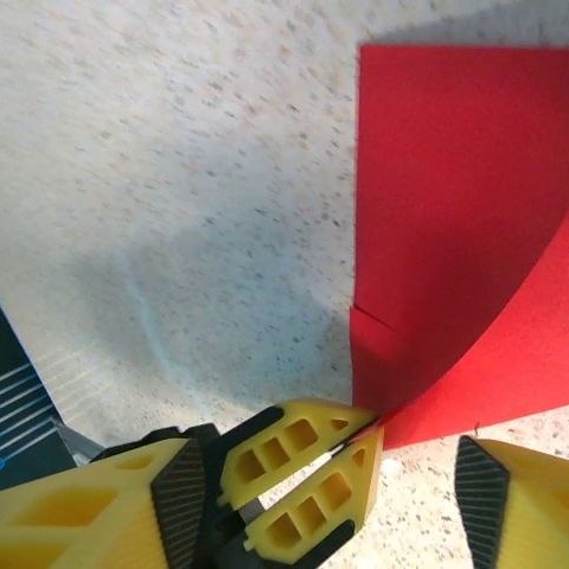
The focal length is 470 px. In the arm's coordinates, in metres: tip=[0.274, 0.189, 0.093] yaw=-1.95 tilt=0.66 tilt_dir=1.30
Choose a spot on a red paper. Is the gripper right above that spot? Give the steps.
Red paper: pixel (523, 172)
Going straight down, the gripper lands at: (489, 288)
Offset right in the image: about 0.003 m
Offset up in the image: about 0.039 m
Image right, in the arm's axes = (cos(yaw), sin(yaw)) = (cos(-1.95), sin(-1.95)) = (-0.370, -0.929)
Image up, in the arm's axes = (-sin(yaw), cos(yaw)) = (0.929, -0.370)
Move = offset right * image right + offset up * image up = 0.003 * (-0.370, -0.929) + 0.039 * (0.929, -0.370) = (0.035, -0.017) m
Target = tip + move = (0.274, 0.189) + (0.035, -0.017) = (0.309, 0.172) m
Distance to move = sqrt(0.035^2 + (-0.017)^2) = 0.039 m
Lined up (within 0.02 m)? 0.039 >= 0.02, so no
